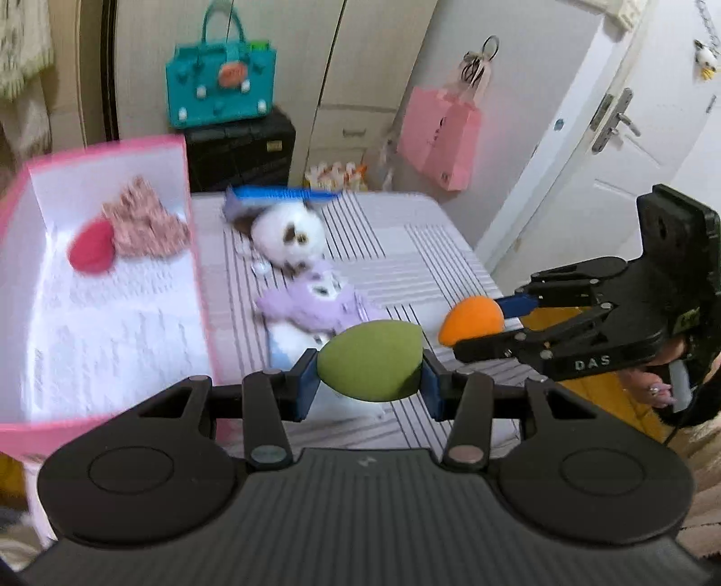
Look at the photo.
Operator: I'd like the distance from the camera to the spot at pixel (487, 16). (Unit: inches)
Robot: 30.8 in
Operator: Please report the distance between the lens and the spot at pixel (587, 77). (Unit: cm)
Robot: 59.1 cm
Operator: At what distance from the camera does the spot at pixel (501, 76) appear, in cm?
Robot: 79.9 cm
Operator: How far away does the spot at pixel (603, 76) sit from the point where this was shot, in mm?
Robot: 587 mm
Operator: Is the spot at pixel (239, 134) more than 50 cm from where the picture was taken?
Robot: yes
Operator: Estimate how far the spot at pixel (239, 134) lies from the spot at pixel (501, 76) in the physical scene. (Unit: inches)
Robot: 30.4 in
